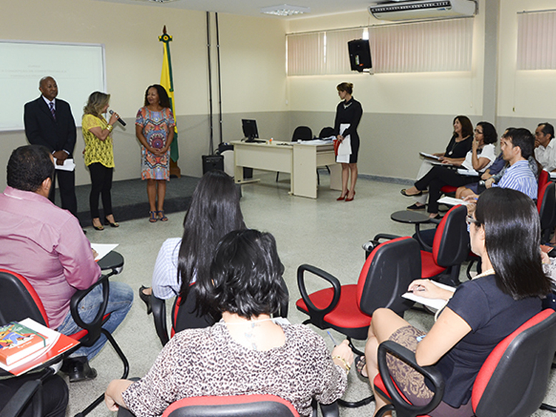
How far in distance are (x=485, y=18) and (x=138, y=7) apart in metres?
5.02

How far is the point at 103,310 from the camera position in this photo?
2.61m

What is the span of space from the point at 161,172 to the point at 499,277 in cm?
508

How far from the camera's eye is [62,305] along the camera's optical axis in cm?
259

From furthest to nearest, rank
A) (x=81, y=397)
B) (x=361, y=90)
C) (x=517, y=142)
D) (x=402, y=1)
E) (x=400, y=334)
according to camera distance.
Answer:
1. (x=361, y=90)
2. (x=402, y=1)
3. (x=517, y=142)
4. (x=81, y=397)
5. (x=400, y=334)

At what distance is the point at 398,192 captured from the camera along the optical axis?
8273 millimetres

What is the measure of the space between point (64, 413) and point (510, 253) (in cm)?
171

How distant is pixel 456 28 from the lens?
7.93 metres

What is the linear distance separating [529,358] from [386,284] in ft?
3.10

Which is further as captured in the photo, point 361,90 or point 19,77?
point 361,90

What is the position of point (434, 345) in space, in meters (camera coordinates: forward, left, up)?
(1.78, -0.51, -0.44)

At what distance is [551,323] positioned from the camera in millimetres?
1712

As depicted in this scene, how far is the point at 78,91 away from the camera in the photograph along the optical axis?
7.76 metres

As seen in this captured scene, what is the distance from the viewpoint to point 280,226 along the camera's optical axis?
626 centimetres

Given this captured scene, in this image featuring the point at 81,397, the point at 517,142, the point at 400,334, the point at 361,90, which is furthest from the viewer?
the point at 361,90

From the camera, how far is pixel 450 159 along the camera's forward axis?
664 centimetres

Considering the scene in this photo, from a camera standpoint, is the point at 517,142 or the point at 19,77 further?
the point at 19,77

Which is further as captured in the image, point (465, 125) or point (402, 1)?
point (402, 1)

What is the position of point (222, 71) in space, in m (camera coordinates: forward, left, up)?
(9.48, 0.95, 2.33)

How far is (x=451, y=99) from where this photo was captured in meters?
8.23

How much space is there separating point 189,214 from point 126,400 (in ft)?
3.15

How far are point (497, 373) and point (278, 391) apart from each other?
0.73 metres

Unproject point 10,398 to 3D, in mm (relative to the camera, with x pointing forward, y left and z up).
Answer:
(1798, 857, -609)
